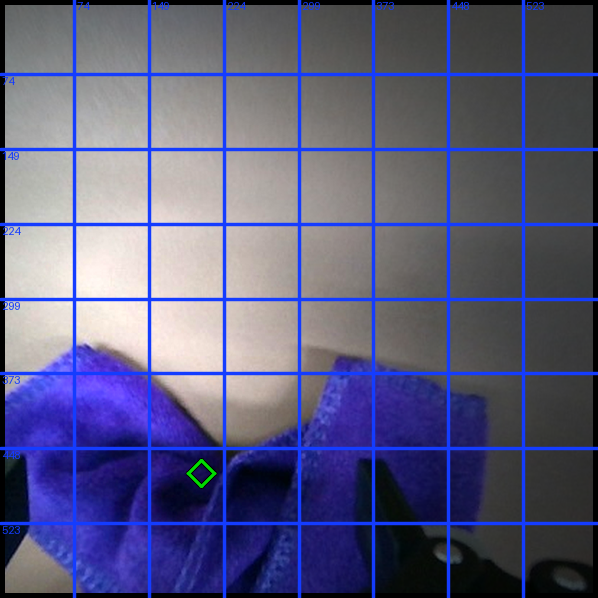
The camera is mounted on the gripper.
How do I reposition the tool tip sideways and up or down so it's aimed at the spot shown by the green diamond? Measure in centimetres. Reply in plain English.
0.1 centimetres right and 0.4 centimetres down should do it.
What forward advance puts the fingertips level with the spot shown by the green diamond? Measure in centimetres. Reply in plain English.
Roughly 0.5 centimetres ahead of the tips.
